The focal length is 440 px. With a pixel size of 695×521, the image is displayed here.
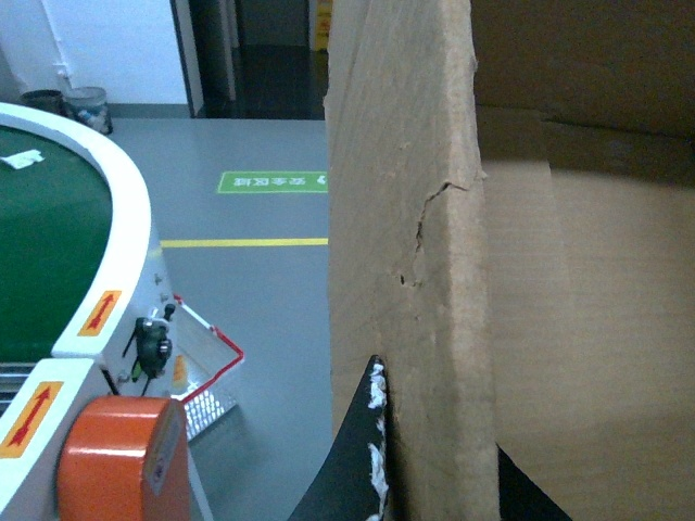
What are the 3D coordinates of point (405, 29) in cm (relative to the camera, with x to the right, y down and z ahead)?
(0.9, -4.4, 8.1)

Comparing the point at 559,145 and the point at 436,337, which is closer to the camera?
the point at 436,337

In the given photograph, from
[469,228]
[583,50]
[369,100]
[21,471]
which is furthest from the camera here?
[21,471]

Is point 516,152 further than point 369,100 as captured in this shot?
Yes

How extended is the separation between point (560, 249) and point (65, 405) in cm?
50.8

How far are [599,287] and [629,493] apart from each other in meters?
0.12

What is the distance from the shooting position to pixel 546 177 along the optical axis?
296 mm

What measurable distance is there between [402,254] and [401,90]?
3.1cm

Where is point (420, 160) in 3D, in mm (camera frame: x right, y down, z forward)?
(10, -18, 72)

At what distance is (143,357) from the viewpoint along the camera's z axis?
0.64 meters

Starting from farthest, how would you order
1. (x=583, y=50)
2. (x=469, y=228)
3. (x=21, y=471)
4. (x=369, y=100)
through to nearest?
(x=21, y=471)
(x=583, y=50)
(x=369, y=100)
(x=469, y=228)

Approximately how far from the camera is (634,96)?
29.0cm

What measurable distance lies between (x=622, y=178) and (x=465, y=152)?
31.7cm

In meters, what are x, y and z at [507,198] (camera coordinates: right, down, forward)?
(0.098, -0.047, 0.286)

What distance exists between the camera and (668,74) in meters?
0.27

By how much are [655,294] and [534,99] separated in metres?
0.15

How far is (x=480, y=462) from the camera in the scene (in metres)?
0.06

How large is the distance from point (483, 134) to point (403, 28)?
0.23m

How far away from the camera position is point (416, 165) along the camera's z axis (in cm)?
7.4

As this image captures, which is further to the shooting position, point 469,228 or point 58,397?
point 58,397

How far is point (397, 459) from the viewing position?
0.247ft

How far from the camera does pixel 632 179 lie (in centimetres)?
32.1

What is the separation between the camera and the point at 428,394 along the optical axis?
6.6 cm
